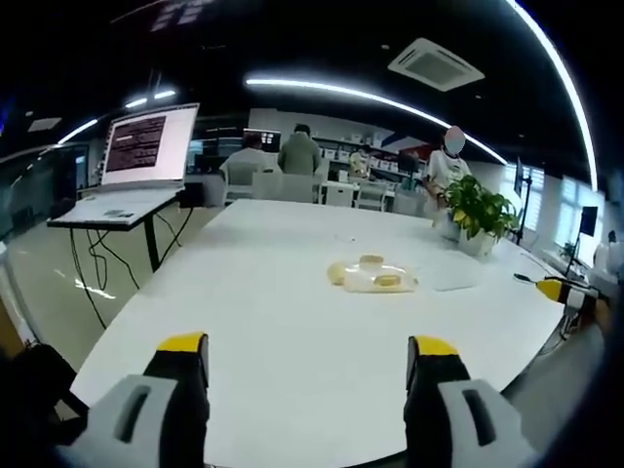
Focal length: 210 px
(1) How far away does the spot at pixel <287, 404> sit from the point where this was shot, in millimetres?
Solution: 165 mm.
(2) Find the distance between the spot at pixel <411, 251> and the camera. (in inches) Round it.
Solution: 25 in.
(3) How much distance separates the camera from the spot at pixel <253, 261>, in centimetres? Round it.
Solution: 46 cm.
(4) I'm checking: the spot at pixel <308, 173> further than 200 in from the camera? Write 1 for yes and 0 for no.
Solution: 0
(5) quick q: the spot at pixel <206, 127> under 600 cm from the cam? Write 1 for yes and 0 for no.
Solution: 1
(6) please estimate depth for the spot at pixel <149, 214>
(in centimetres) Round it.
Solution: 31 cm.
